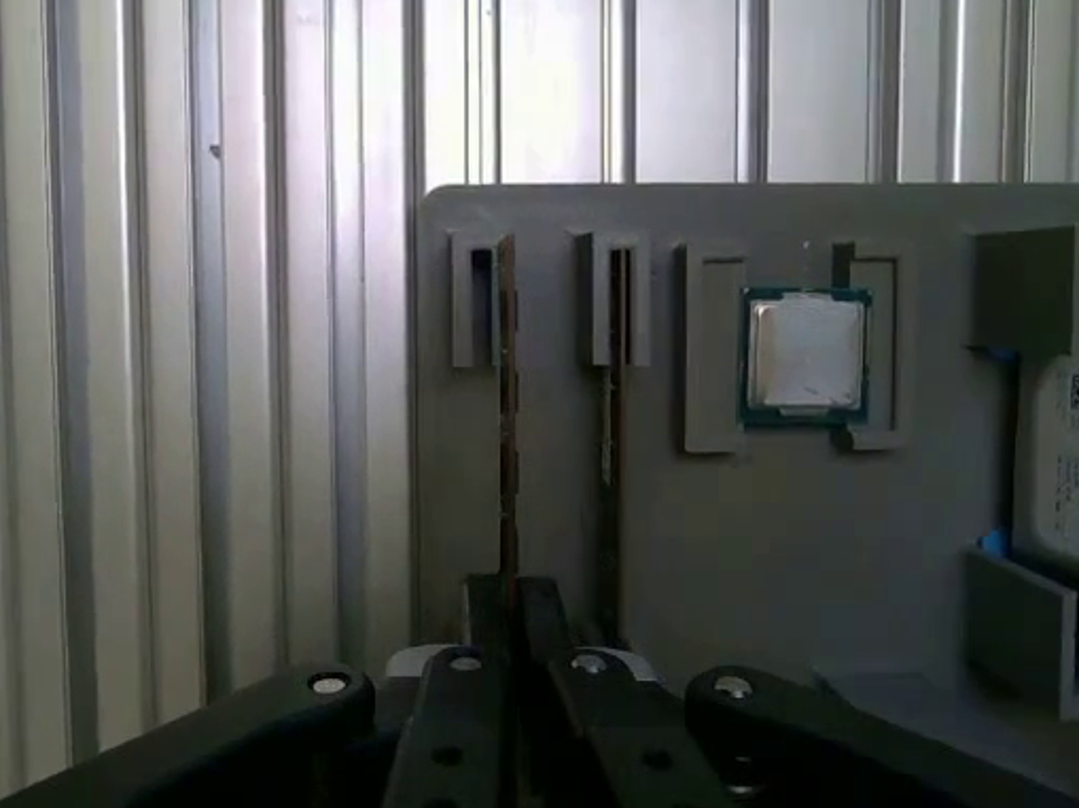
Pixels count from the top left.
the square processor at (802, 365) observed depth: 8.9 in
the square processor at (802, 365)_width: 1.3 in
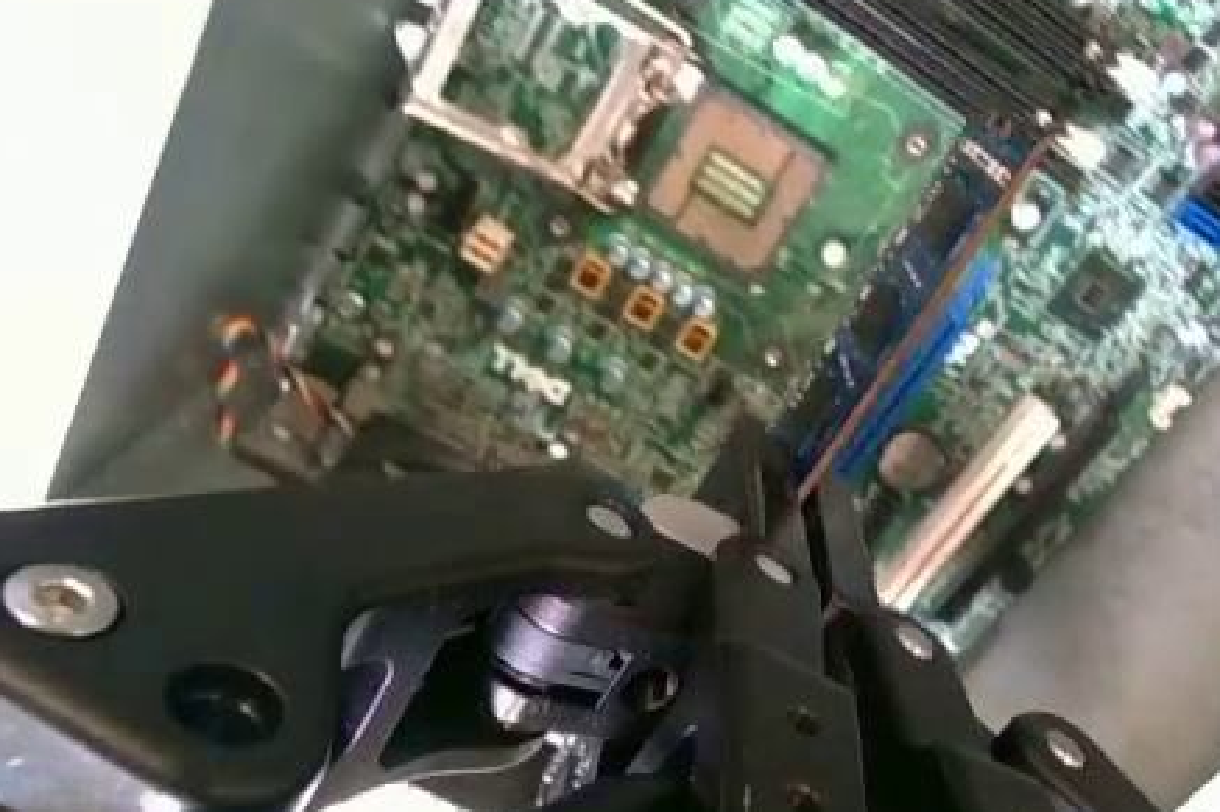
the processor chip at (738, 177) observed depth: 12.6 in
the processor chip at (738, 177)_width: 1.5 in
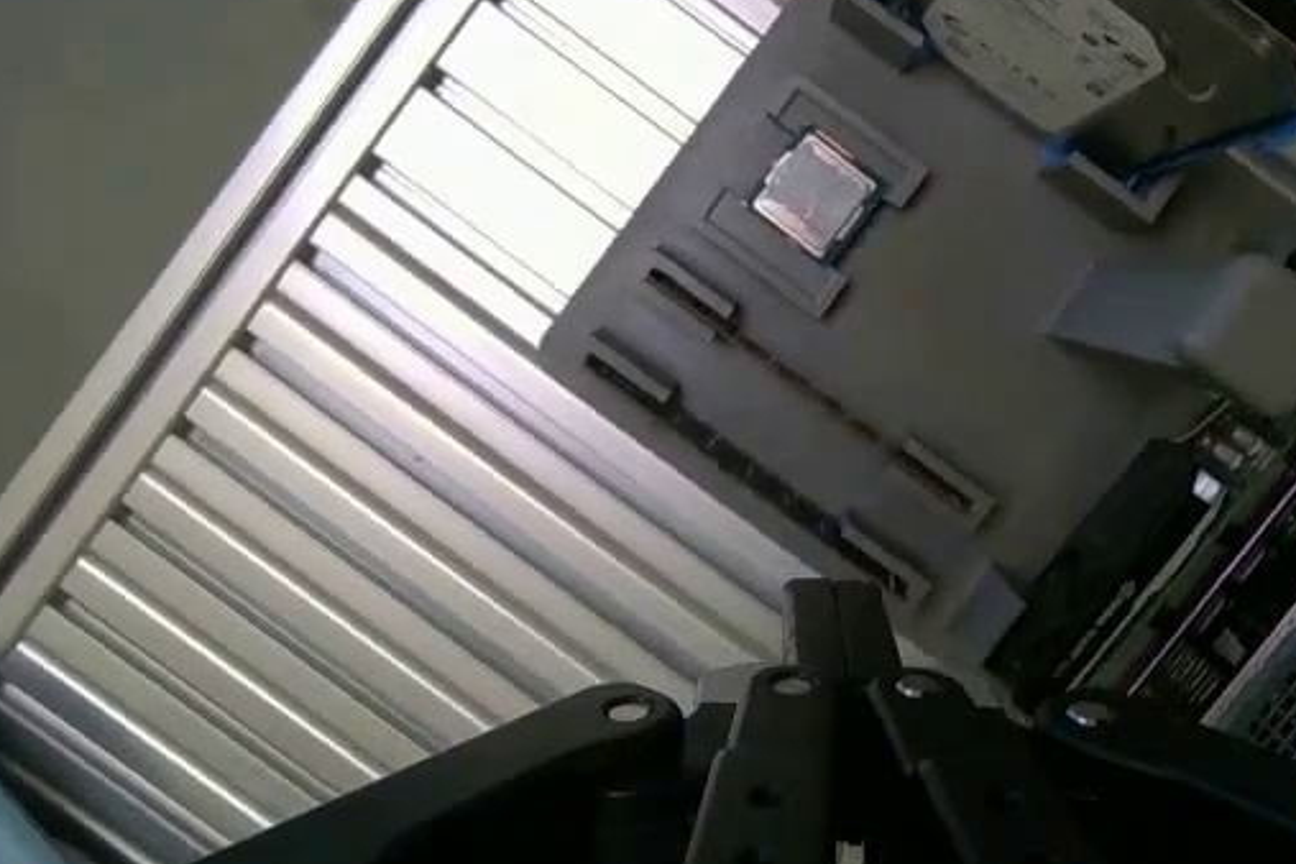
the square chip at (819, 192) observed depth: 13.6 in
the square chip at (819, 192)_width: 1.4 in
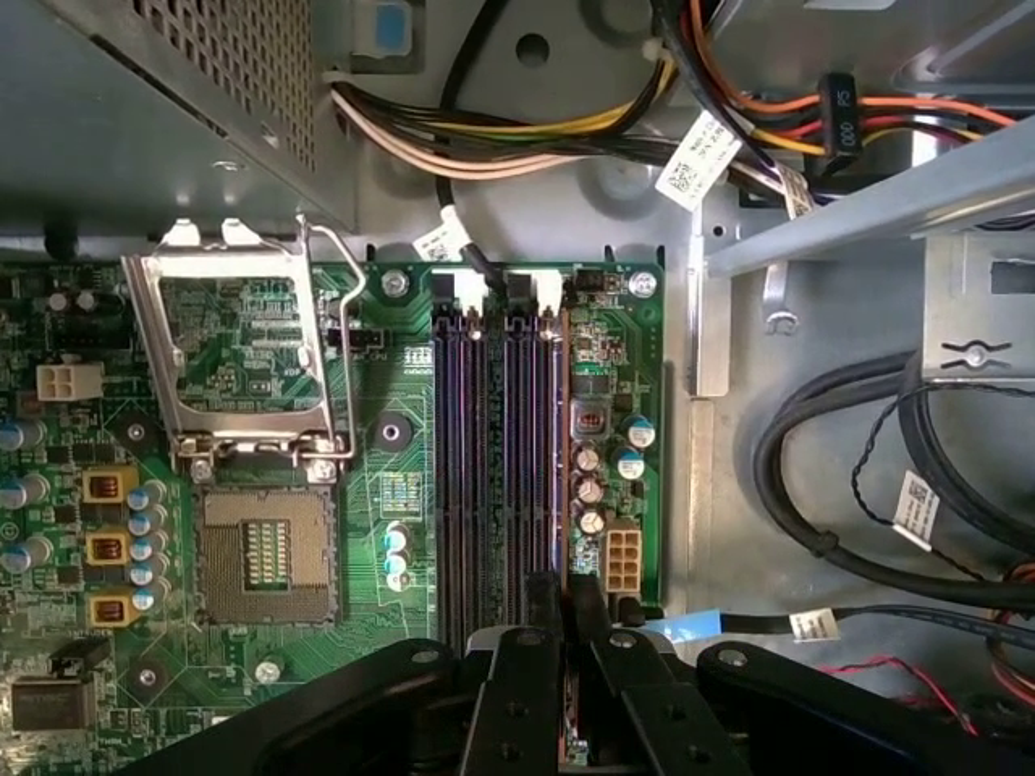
the square metal CPU socket at (264, 537) observed depth: 7.5 in
the square metal CPU socket at (264, 537)_width: 1.6 in
